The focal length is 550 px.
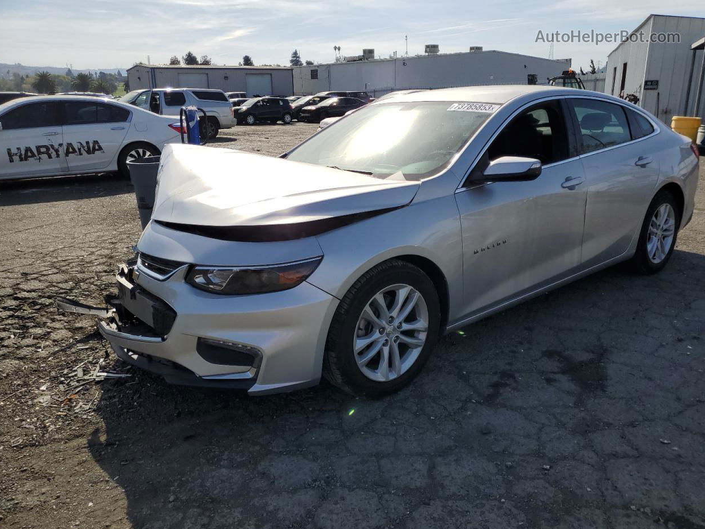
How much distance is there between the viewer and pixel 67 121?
9.34 m

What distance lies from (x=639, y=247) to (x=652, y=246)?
21 centimetres

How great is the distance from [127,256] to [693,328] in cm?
479

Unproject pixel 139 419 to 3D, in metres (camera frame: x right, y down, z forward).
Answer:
(-1.10, 0.80, 2.86)

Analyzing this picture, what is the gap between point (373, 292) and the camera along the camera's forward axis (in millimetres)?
2719

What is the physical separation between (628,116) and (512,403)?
2.75m

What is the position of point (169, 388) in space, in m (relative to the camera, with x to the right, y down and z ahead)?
(-1.04, 0.70, 3.15)

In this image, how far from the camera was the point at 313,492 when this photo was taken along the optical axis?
7.63ft

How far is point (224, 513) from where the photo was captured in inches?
87.5

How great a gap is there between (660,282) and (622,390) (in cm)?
201

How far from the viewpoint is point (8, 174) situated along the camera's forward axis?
901 cm

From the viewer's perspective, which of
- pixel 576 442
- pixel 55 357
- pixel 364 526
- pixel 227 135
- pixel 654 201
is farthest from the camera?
pixel 227 135

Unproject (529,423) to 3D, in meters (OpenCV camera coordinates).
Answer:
(0.89, 0.80, 2.76)

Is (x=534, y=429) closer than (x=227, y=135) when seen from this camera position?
Yes

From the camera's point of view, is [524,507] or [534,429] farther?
[534,429]

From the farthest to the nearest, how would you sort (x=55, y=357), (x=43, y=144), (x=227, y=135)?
(x=227, y=135) → (x=43, y=144) → (x=55, y=357)

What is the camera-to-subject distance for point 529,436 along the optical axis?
2.66 m

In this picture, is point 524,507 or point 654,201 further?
point 654,201

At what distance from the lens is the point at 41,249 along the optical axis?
561 centimetres

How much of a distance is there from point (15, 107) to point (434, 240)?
340 inches

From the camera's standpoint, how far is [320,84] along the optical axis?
175 feet

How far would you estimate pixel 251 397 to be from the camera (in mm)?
3047

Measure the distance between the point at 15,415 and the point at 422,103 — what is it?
3.08 meters
